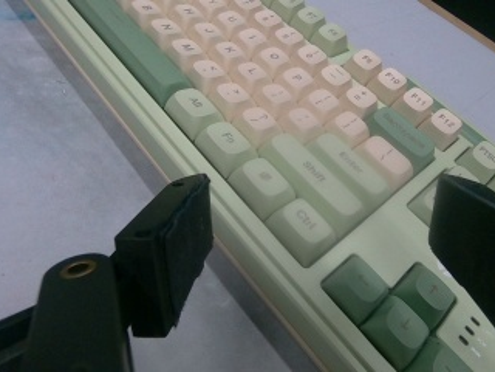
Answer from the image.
Prompt: Hey, how wide's the Ctrl key at (296, 223)? Give it in centimetres.
Response: 2.2

Prompt: Is it the keyboard or the Ctrl key at (296, 223) that's farther from the camera?
Response: keyboard

Prompt: How much distance lies between the keyboard at (252, 103) and the long green spacebar at (161, 79), point to point? Give it in centimetres.
Response: 4.1

